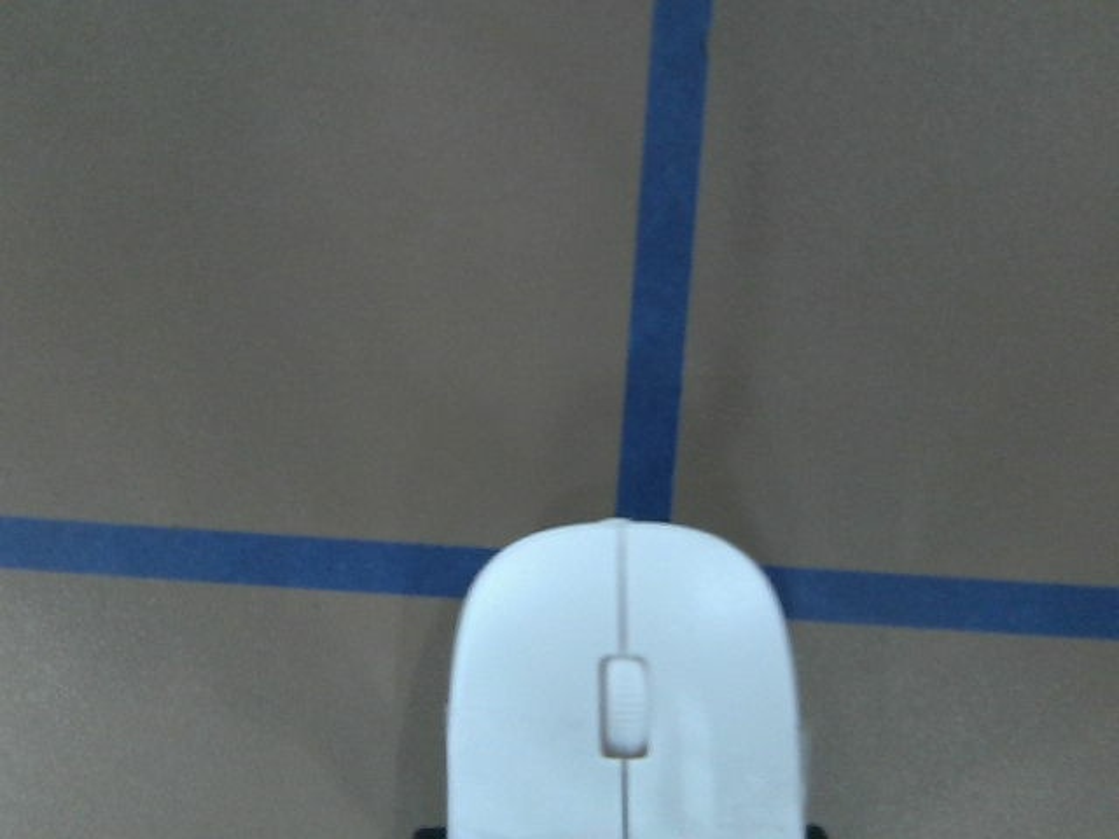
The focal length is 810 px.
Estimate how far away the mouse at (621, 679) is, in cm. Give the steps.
Actual span ≈ 5.6 cm
Opposite edges: (451, 679), (794, 679)
Span in pixels = 794 - 451 = 343 px
Distance from the camera = focal length · actual span / span in pixels = 810 · 5.6 / 343 = 13.2 cm
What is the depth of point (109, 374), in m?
0.15
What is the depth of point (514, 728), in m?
0.13
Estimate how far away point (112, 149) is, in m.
0.14
